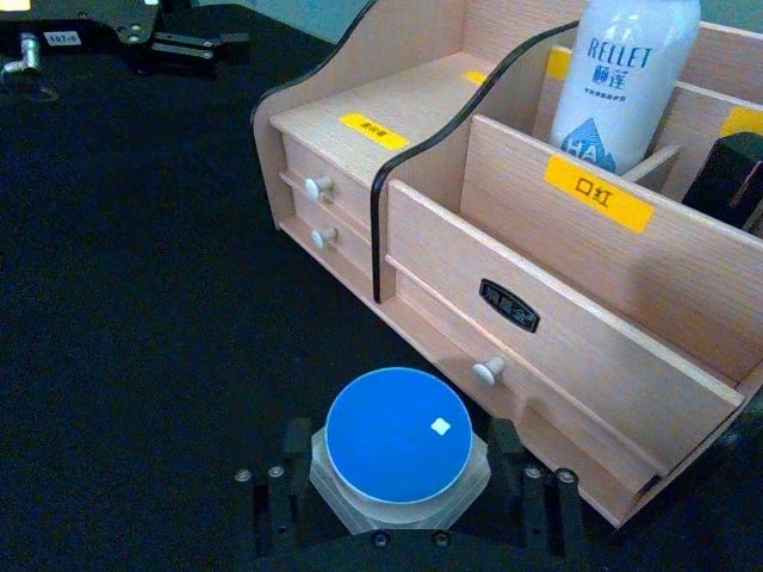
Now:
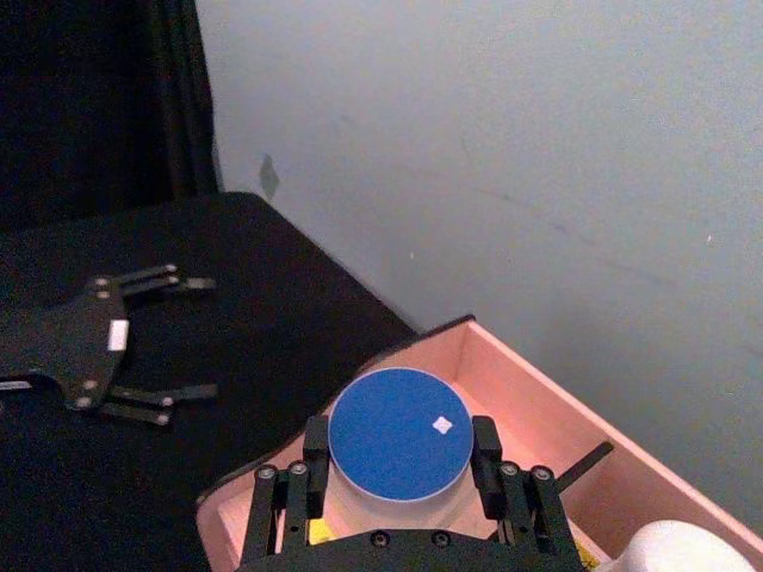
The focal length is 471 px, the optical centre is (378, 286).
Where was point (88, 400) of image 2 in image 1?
[138, 39]
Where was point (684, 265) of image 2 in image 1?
out of view
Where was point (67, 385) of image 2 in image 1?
[116, 27]
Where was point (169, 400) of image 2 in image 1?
[210, 43]
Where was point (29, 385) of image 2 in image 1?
[79, 40]
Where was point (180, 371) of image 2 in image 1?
[202, 120]
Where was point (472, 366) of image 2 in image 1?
[476, 19]
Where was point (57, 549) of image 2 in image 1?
[132, 222]
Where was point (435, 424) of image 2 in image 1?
moved
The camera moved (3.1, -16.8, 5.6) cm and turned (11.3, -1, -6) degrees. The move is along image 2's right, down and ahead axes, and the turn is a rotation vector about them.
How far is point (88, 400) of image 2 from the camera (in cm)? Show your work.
In image 1: (138, 39)
Lens distortion: small
With the camera's turn undone = (138, 39) rotated by (-11.3, 1, 6) degrees = (187, 128)
Shift in y = 128 - 400 = -272 px
Pixels from centre = 128 - 286 = -158 px
Depth = (focal length * move down - pixels from centre * move ahead) / shift = (471 * (-16.8) - (-158) * 5.6) / (-272) = (-7912.8 - (-884.8)) / (-272) = -7028 / (-272) = 25.8 cm
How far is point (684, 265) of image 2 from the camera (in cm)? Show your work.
In image 1: out of view, so can't triangulate
Depth ≈ 27.2 cm
